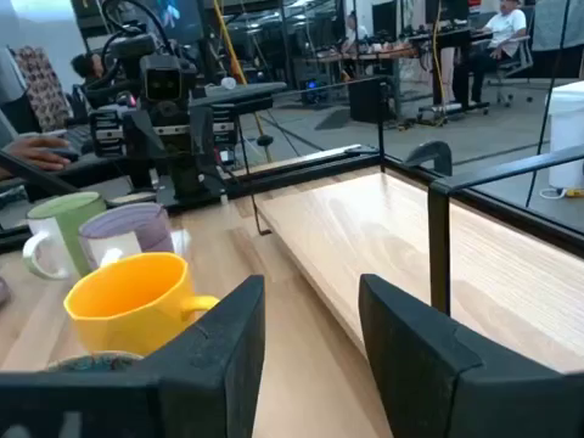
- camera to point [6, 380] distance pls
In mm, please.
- It's roughly 33 millimetres from the lens.
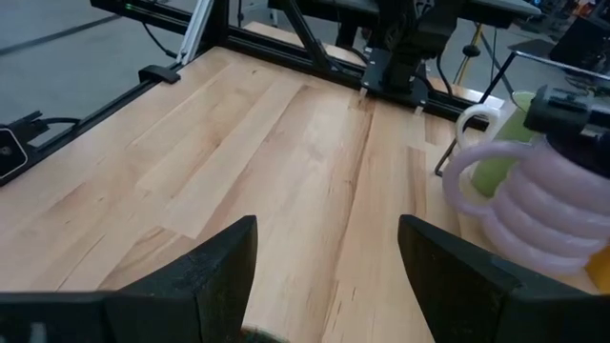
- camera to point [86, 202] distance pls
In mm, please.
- It's roughly 306 millimetres from the lens.
